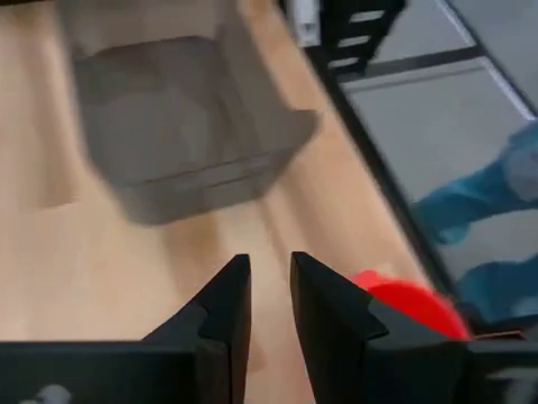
The distance from the fingertips to the red cup is 14.1 cm.
